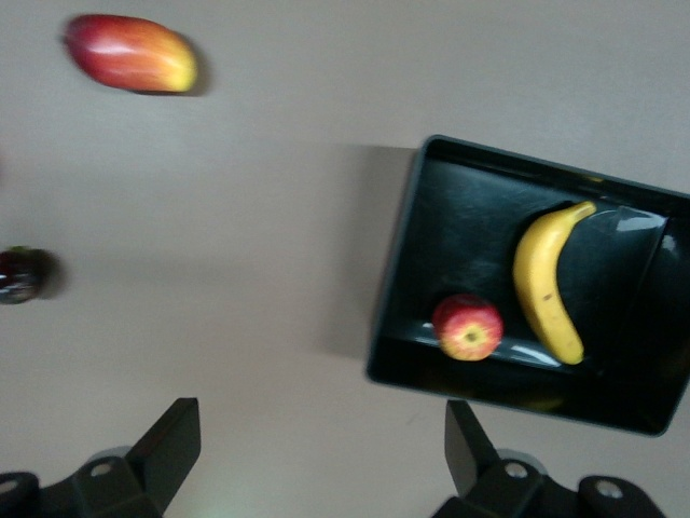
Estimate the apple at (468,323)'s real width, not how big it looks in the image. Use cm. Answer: 7.2
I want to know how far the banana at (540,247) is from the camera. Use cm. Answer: 44.9
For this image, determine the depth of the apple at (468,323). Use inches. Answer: 17.2
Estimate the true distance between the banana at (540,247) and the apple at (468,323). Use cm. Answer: 11.5
